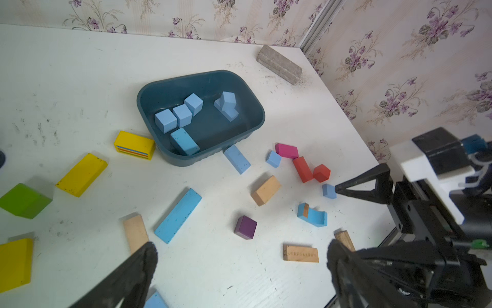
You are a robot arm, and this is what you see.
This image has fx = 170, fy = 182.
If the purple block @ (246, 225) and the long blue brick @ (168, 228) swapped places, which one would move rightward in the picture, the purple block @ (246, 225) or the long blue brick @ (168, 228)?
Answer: The long blue brick.
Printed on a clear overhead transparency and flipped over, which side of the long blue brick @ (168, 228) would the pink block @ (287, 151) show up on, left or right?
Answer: Left.
